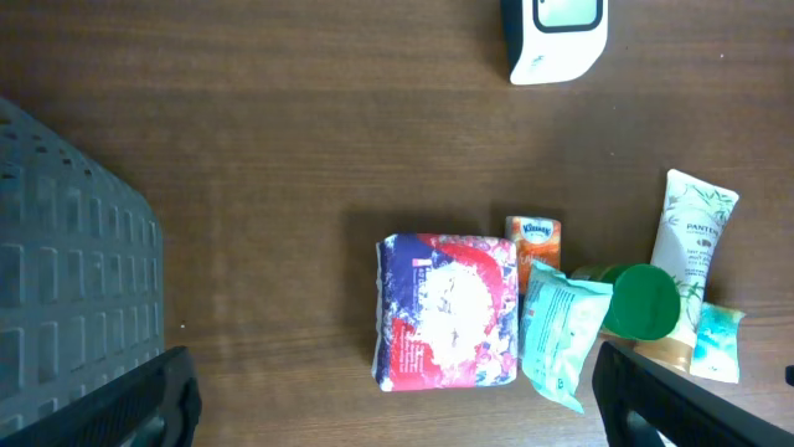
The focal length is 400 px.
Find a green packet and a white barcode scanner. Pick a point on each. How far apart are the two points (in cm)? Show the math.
Green packet: pixel (566, 303), depth ≈ 34.8 cm
White barcode scanner: pixel (555, 29), depth ≈ 38.7 cm
Gap across the image ≈ 25.8 cm
Depth gap = 38.7 − 34.8 = 3.9 cm
Total distance = √(gap across the image² + depth gap²) = √(25.8² + 3.9²) = 26.1 cm
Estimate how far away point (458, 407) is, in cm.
39.7
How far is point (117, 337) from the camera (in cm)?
27.9
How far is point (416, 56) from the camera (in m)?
0.437
